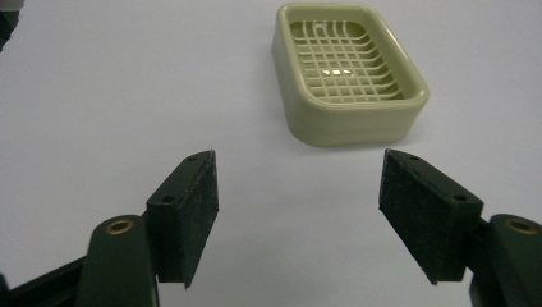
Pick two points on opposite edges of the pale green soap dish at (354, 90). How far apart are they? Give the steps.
Physical size ≈ 9.2 cm
Edge pixels: (278, 77), (415, 67)
Size in the image = √((415 − 278)² + (77 − 67)²) = 137 px
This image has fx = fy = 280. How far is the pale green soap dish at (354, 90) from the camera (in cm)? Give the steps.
Distance from the camera = focal length × physical size / size in the image = 280 × 9.2 / 137 = 18.8 cm
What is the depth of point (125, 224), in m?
0.07
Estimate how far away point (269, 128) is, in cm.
18.8
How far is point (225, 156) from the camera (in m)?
0.17
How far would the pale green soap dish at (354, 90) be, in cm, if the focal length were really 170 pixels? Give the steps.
Distance from the camera = focal length × physical size / size in the image = 170 × 9.2 / 137 = 11.4 cm
